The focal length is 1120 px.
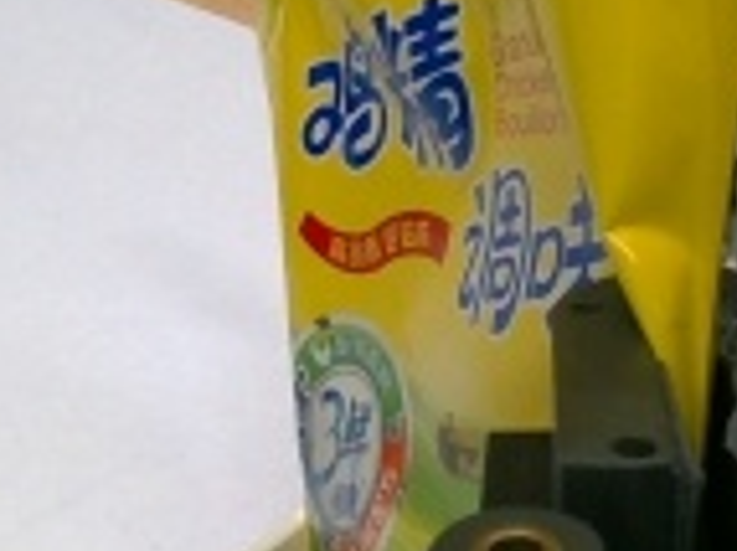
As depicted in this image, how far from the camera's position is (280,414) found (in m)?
0.322

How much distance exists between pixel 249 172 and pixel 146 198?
4.1cm

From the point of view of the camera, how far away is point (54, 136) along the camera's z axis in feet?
1.480

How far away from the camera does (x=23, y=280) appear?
371mm

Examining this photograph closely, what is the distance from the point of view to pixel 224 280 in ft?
1.232

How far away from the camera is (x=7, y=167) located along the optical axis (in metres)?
0.429

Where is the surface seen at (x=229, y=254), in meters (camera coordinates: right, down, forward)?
(-0.044, -0.007, 0.389)

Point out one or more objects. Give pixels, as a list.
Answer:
- yellow film [621, 7]

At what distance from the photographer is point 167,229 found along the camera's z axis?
402 mm

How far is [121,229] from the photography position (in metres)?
0.400

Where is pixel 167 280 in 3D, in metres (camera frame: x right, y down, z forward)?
(-0.062, 0.002, 0.374)

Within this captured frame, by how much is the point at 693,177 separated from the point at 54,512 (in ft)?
0.775

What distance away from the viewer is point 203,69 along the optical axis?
0.510m

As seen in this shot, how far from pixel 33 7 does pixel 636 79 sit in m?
0.510
